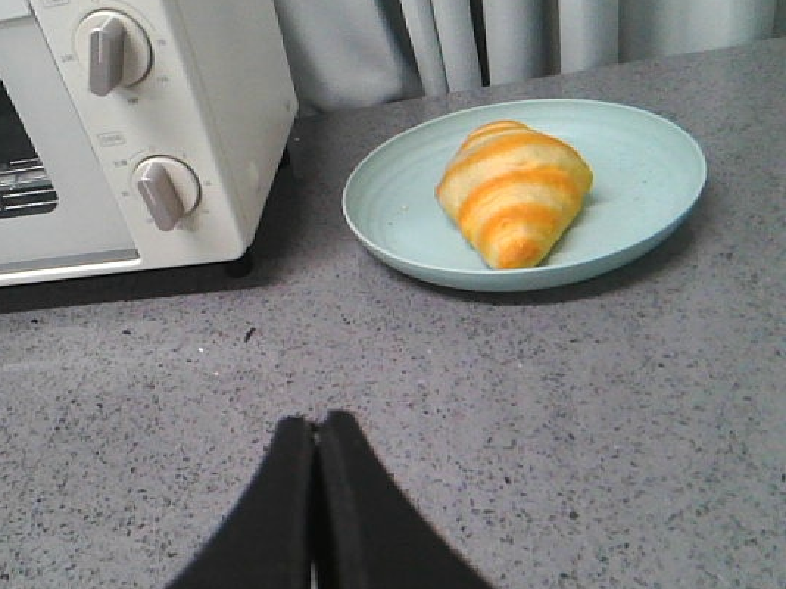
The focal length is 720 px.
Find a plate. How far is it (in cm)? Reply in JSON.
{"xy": [646, 162], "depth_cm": 42.8}
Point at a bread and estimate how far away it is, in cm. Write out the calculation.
Pixel: (512, 189)
Edge pixels: (471, 243), (551, 137)
Size in pixels = √((551 − 471)² + (243 − 137)²) = 133 px
Physical size ≈ 7.3 cm
Distance from the camera = focal length × physical size ÷ size in pixels = 720 × 7.3 ÷ 133 = 39.5 cm
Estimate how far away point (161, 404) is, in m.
0.355
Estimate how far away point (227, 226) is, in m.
0.392
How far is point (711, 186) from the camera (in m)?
0.408
